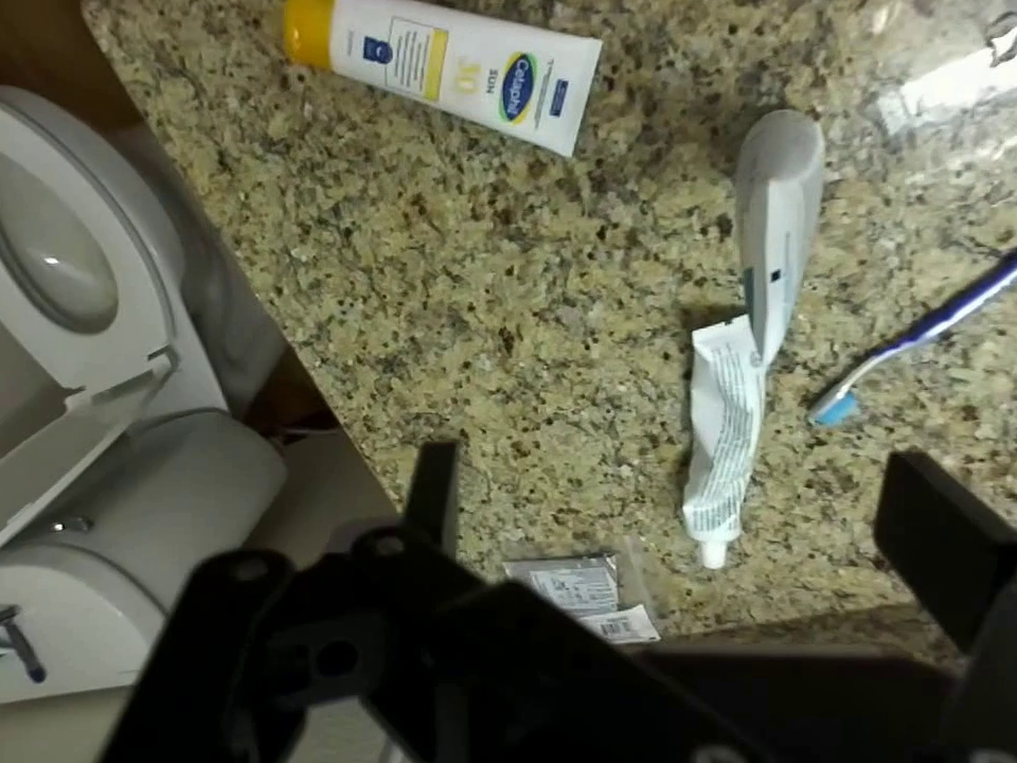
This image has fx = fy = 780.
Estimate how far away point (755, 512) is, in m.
0.495
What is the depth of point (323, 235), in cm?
49.4
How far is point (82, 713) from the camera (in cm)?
98.6
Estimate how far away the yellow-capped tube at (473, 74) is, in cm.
40.6
